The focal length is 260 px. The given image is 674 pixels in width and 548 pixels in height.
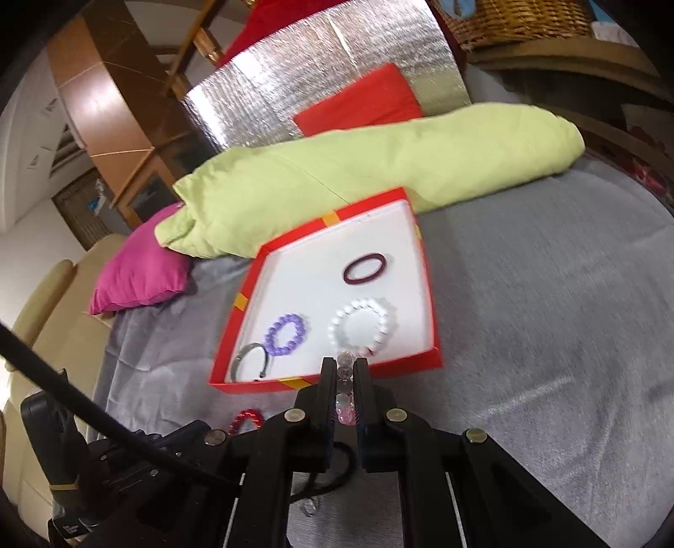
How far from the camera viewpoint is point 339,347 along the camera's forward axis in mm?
244

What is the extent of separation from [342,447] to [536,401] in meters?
0.151

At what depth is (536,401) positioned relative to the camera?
0.134 m

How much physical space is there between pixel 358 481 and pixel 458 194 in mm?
358

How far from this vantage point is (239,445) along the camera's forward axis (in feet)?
0.221

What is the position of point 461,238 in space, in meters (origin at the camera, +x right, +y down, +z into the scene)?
(0.143, -0.070, 0.280)

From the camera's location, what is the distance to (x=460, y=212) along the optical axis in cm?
31.5

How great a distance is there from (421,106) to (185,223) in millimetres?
797

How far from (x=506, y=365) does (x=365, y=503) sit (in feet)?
0.480

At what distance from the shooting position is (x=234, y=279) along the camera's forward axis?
50.4 cm

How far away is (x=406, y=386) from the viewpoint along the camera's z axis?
0.635 ft

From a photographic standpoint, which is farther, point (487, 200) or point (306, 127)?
point (306, 127)

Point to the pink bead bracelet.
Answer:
[346, 405]

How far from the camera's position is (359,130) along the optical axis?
1.306 ft

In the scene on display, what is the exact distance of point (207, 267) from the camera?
56.0 centimetres

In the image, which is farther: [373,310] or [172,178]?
[172,178]

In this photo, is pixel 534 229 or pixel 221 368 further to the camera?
pixel 221 368

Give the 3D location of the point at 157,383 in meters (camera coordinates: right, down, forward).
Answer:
(-0.344, 0.161, 0.376)
